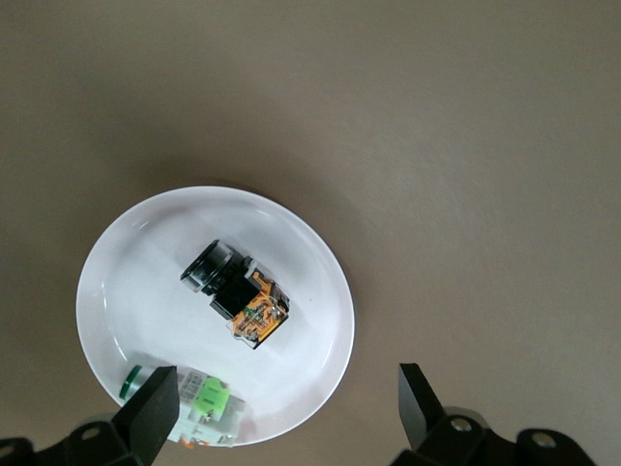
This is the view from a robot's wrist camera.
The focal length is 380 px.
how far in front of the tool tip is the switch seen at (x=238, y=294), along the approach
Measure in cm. 6.9 centimetres.
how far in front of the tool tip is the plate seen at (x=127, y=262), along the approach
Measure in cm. 9.5 centimetres.
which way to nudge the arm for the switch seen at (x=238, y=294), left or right Left.
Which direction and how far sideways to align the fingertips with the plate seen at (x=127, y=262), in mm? 114 millimetres to the left.
